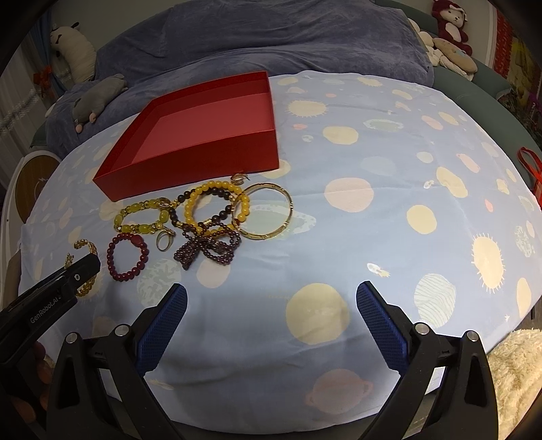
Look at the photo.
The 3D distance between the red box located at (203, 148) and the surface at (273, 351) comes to 7.4 inches.
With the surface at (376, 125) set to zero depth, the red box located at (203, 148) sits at -2.7 inches.
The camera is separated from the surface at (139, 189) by 8.8 inches.
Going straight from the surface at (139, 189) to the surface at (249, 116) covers 7.7 inches.
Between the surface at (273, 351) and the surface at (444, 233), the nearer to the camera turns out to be the surface at (273, 351).
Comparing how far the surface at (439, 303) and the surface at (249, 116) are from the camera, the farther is the surface at (249, 116).
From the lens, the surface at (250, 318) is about 5.6 inches away.
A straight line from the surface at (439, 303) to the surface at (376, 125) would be 9.9 inches long.
